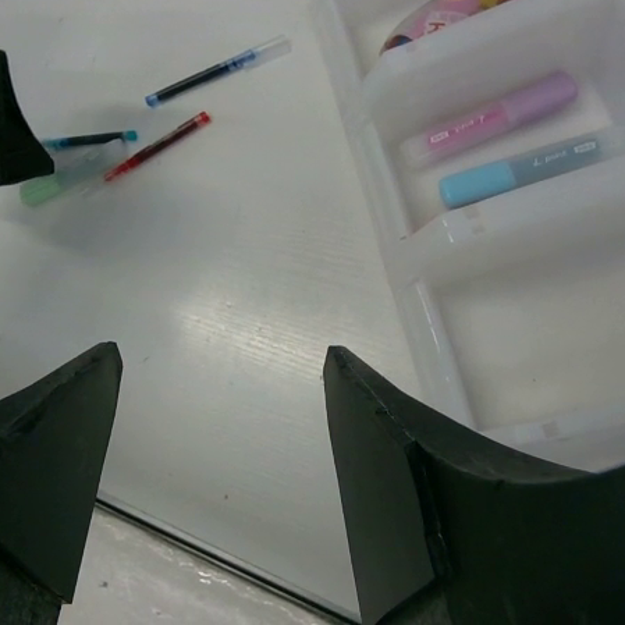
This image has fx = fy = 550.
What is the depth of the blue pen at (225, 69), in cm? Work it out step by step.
Real size ≈ 14.2 cm
Opposite edges: (149, 104), (290, 41)
Size in pixels = √((290 − 149)² + (104 − 41)²) = 154 px
Depth = focal length × real size / size in pixels = 550 × 14.2 / 154 = 50.7 cm
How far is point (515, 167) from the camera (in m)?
0.359
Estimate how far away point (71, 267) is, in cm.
50.2
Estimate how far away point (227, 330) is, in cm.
42.7
